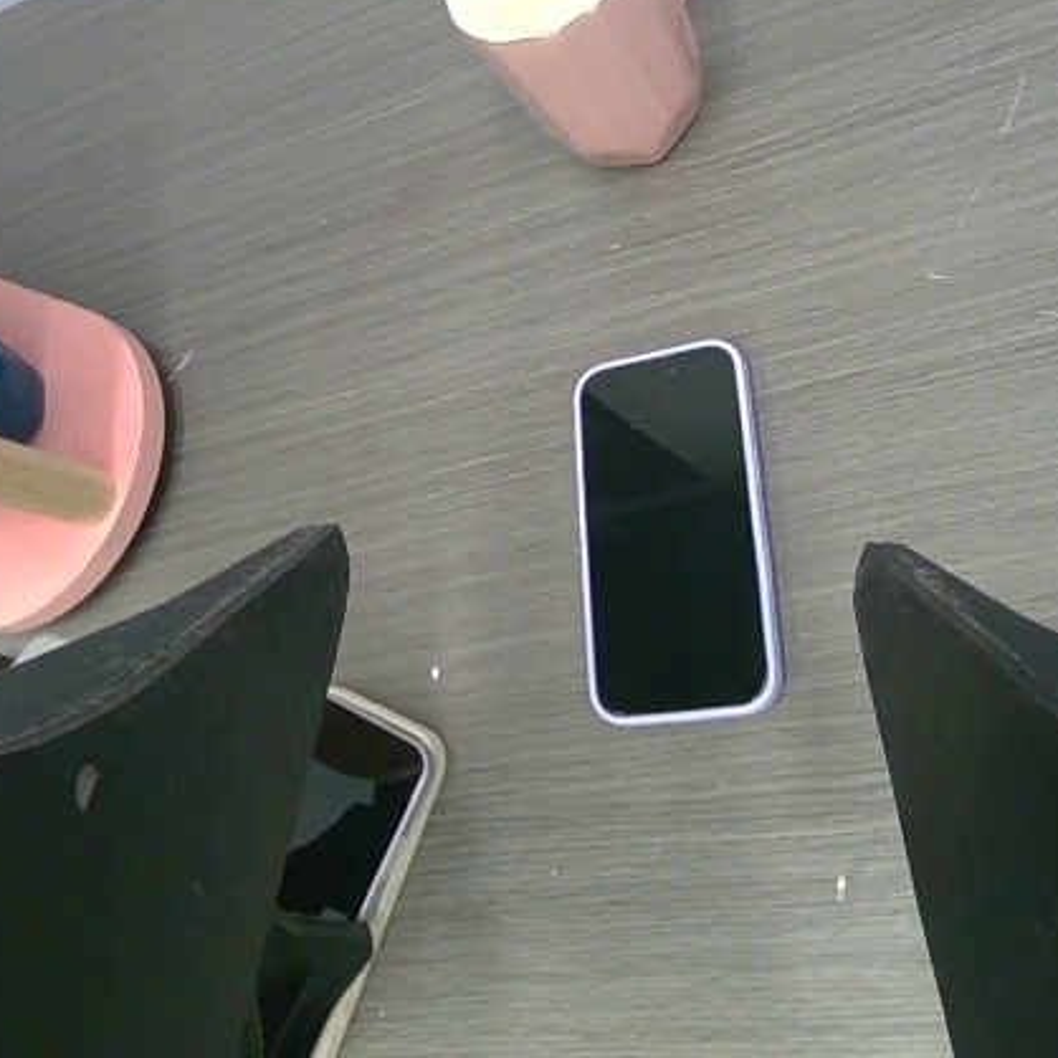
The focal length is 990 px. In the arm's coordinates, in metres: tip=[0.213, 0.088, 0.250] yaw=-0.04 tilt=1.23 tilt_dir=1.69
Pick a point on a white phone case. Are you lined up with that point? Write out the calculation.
White phone case: pixel (742, 373)
Going straight down, the gripper lands at: (862, 693)
Error right in the image ≈ -0.037 m
Error up in the image ≈ 0.126 m
Image right, in the arm's axes = (cos(yaw), sin(yaw)) = (cos(-0.04), sin(-0.04)) = (0.999, -0.040)
Image up, in the arm's axes = (-sin(yaw), cos(yaw)) = (0.040, 0.999)
Move = error right · image right + error up · image up = -0.037 · (0.999, -0.040) + 0.126 · (0.040, 0.999) = (-0.032, 0.127) m
New position = tip + move = (0.213, 0.088) + (-0.032, 0.127) = (0.181, 0.215) m
Distance to move = √((-0.032)² + 0.127²) = 0.131 m
Lined up (within 0.02 m)? 0.131 ≥ 0.02, so no
